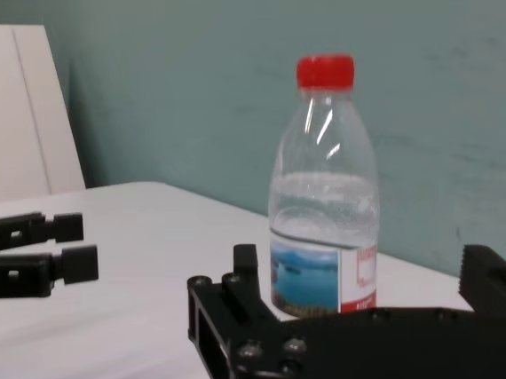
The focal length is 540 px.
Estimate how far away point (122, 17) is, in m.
1.06
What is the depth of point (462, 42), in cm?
52.4
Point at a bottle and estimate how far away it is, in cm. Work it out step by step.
Pixel: (323, 192)
Opposite edges: (271, 186), (376, 186)
Apparent size = 376 - 271 = 105 px
Real size ≈ 5.9 cm
Depth = focal length · real size / apparent size = 540 · 5.9 / 105 = 30.3 cm
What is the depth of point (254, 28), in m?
0.76
